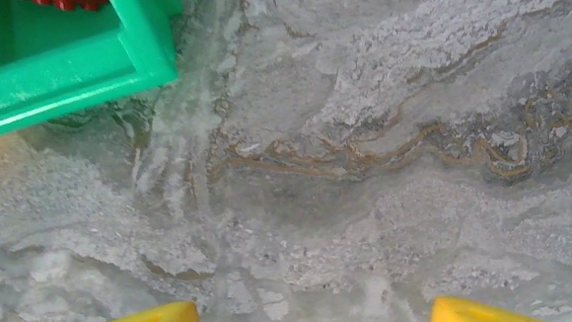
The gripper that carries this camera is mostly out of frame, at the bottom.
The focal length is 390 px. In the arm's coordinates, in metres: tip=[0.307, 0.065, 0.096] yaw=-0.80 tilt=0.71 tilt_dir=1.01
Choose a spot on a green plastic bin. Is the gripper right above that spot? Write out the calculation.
Green plastic bin: at (63, 62)
Where the gripper would land: (352, 295)
Gap right in the image ≈ -0.122 m
Gap up in the image ≈ 0.104 m
Image right, in the arm's axes = (cos(yaw), sin(yaw)) = (cos(-0.80), sin(-0.80)) = (0.697, -0.717)
Image up, in the arm's axes = (-sin(yaw), cos(yaw)) = (0.717, 0.697)
Move = gap right × image right + gap up × image up = -0.122 × (0.697, -0.717) + 0.104 × (0.717, 0.697) = (-0.010, 0.160) m
Goal = tip + move = (0.307, 0.065) + (-0.010, 0.160) = (0.297, 0.225) m
Distance to move = √((-0.010)² + 0.160²) = 0.160 m
Lined up (within 0.02 m)? 0.160 ≥ 0.02, so no
